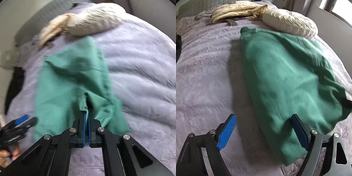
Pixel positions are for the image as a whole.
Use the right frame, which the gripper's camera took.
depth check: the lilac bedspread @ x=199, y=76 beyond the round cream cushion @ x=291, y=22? no
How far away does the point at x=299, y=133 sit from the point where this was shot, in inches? about 3.5 inches
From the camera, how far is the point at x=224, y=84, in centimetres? about 21.6 centimetres
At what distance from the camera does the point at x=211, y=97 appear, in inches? about 7.8 inches
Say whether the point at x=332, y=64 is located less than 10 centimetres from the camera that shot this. no
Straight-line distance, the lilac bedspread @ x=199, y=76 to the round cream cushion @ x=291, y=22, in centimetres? about 47.6 centimetres
